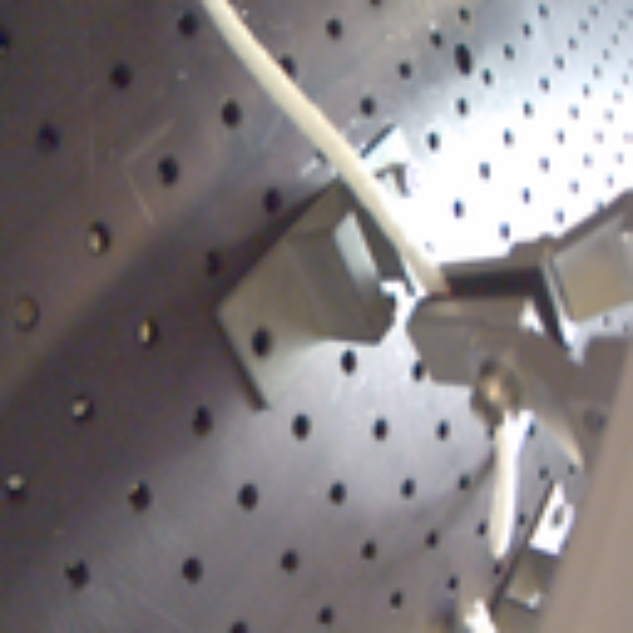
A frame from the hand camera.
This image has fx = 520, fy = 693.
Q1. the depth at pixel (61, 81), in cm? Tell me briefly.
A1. Pixel (61, 81) sits about 12.1 centimeters away.

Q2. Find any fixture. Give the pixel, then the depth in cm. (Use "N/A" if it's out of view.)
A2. (314, 304), 16.4 centimeters

